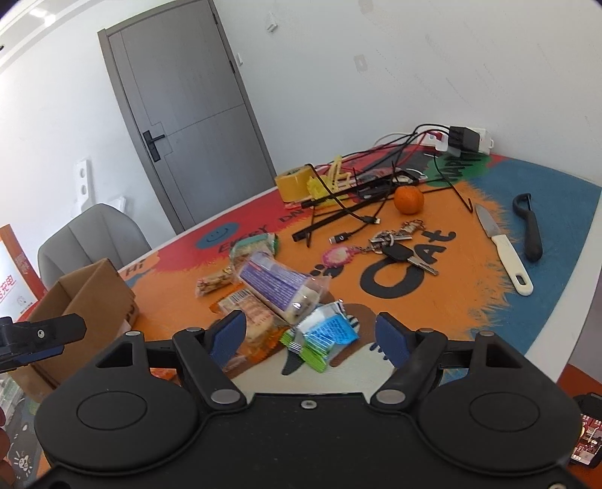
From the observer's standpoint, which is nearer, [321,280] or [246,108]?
[321,280]

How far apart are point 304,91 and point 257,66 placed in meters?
0.552

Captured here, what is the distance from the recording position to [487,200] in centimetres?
33.7

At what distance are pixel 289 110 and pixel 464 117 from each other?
3.285ft

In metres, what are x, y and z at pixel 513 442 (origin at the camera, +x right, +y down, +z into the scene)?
(0.040, 0.038, 0.033)

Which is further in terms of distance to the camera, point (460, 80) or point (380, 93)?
point (380, 93)

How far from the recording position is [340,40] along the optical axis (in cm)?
71.1

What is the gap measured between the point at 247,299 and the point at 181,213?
1834mm

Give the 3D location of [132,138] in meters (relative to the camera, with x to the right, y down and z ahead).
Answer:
(-1.201, -0.741, 1.524)

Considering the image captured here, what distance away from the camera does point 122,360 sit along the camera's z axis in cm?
7.2

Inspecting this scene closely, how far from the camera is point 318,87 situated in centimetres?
98.1

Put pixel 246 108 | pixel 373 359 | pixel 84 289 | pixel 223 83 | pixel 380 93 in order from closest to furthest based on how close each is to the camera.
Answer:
pixel 373 359
pixel 84 289
pixel 380 93
pixel 223 83
pixel 246 108

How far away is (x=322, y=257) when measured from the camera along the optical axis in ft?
1.134

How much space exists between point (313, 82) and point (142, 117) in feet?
4.196

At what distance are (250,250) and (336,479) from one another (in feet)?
1.153

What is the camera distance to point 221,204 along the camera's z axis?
6.517 ft

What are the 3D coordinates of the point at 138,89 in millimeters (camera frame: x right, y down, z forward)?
(-1160, -1072, 1417)

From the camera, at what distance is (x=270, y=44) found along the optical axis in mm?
1093

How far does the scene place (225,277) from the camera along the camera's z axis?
352mm

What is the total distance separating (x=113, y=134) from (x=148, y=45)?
672 mm

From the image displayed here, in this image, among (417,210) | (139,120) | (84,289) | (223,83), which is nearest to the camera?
(84,289)

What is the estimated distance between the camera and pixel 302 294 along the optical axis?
255 millimetres

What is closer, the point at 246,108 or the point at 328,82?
the point at 328,82
